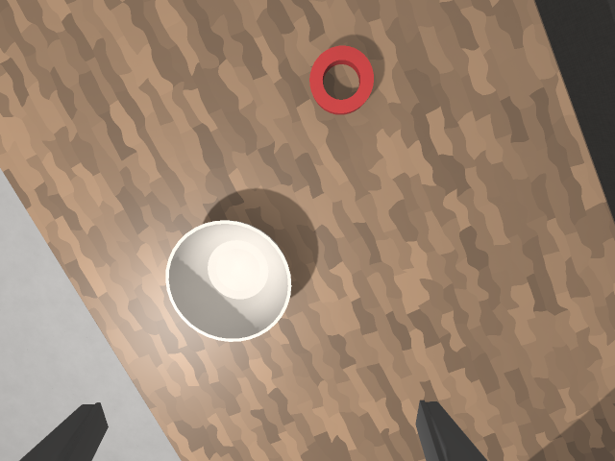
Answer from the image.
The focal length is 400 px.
**The bowl @ (228, 280) is less than 20 cm from camera, true? Return a boolean.**
False

**distance camera the spot at (507, 146)
In cm, please. Number only.**
35.8

**Depth estimate for the spot at (602, 372), please. In cm, please. Number only.**
39.6

